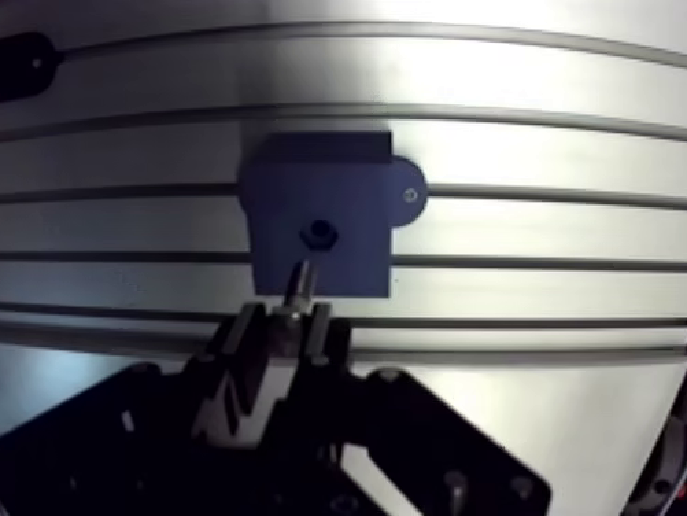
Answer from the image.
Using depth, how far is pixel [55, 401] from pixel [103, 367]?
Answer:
91mm
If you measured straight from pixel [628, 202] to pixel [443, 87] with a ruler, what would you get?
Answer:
151mm
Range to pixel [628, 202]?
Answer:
319mm
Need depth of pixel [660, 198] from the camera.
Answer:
317mm
